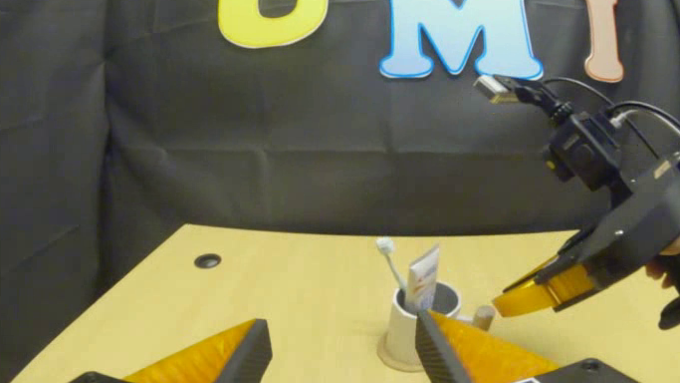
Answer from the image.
Question: Along the viewing direction, how far away is the spot at pixel (402, 342)? Use a full sentence.
Answer: The depth of the spot at pixel (402, 342) is 35.6 cm.

Question: Tell which is farther away: the spot at pixel (519, 372) or the coaster at (394, 362). Use a full sentence.
Answer: Out of the spot at pixel (519, 372) and the coaster at (394, 362), the one further from the camera is the coaster at (394, 362).

Question: Can you see whether the spot at pixel (221, 318) or the spot at pixel (101, 99) is farther from the camera? Use a full sentence.
Answer: Out of the spot at pixel (221, 318) and the spot at pixel (101, 99), the one further from the camera is the spot at pixel (101, 99).

Question: How far back from the lens is the spot at pixel (472, 77)? Use a full sentence.
Answer: The photo places the spot at pixel (472, 77) at a depth of 70.5 cm.

Question: Tell me the distance from the camera to the spot at pixel (204, 23). Use a full sentence.
Answer: The estimated depth of the spot at pixel (204, 23) from the camera is 69.9 cm.

Question: Checking: how far is the spot at pixel (101, 99) from the spot at pixel (402, 342)? Use a full sentence.
Answer: Taking depth into account, the spot at pixel (101, 99) and the spot at pixel (402, 342) are 110.1 cm apart.

Question: Straight-line distance, the spot at pixel (472, 77) to the coaster at (394, 362)? Use a full sentence.
Answer: The vector from the spot at pixel (472, 77) to the coaster at (394, 362) has a length of 72.1 cm.

Question: Find the depth of the spot at pixel (75, 177). Use a full sentence.
Answer: The spot at pixel (75, 177) is at a depth of 73.6 cm.

